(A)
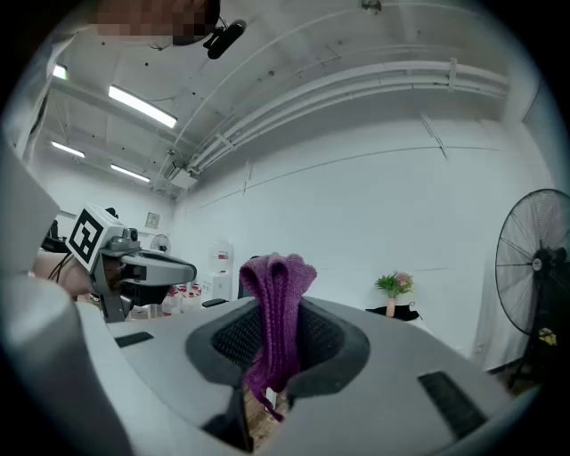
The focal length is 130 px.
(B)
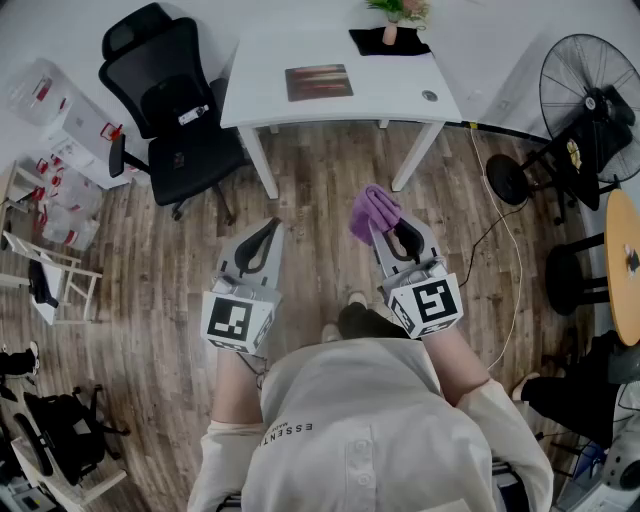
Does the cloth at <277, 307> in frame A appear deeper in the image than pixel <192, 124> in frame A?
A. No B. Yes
A
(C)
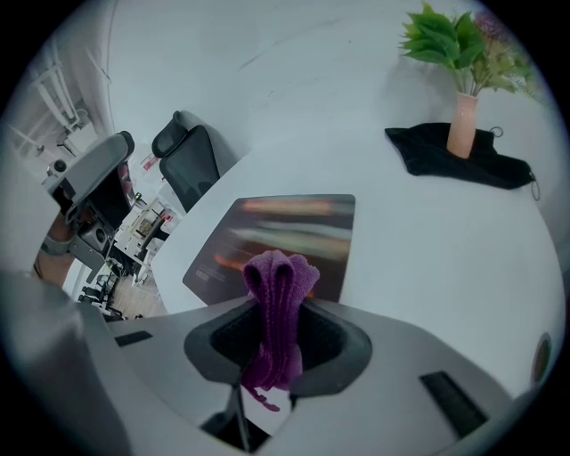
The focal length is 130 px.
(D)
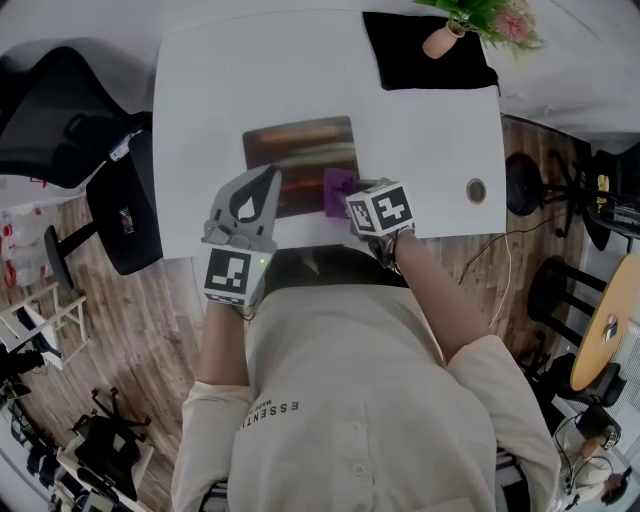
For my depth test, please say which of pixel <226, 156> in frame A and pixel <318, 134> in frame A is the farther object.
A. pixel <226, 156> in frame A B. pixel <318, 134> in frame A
A
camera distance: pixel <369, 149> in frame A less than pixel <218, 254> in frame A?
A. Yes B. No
A
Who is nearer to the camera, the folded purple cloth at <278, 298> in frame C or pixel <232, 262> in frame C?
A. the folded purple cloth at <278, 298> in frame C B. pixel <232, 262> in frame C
A
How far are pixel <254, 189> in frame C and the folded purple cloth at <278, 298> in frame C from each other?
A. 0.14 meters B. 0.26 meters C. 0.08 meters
B
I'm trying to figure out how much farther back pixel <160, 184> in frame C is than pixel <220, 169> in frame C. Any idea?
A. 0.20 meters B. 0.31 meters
B
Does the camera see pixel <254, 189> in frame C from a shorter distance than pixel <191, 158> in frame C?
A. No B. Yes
B
